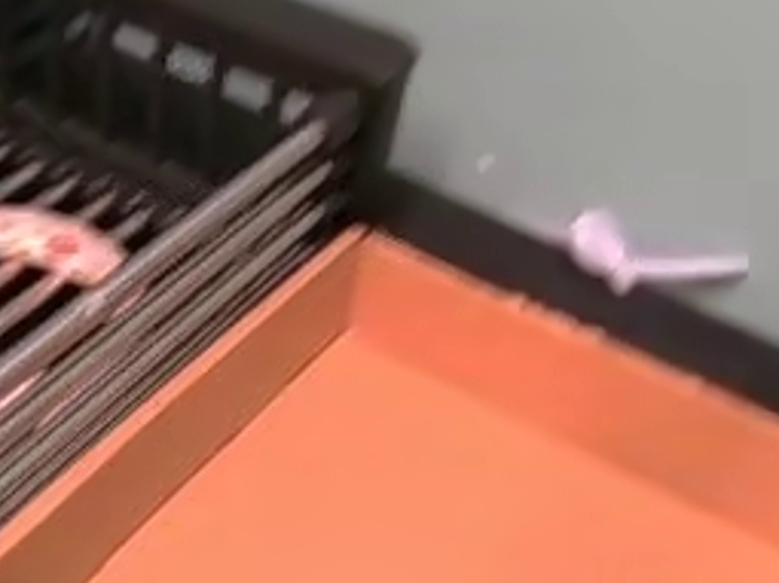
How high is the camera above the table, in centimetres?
24.9

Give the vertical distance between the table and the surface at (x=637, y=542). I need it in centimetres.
0.0

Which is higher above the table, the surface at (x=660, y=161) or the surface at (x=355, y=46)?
surface at (x=355, y=46)

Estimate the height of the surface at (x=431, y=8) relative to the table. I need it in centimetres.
6.3

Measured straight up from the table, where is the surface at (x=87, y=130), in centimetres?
2.2

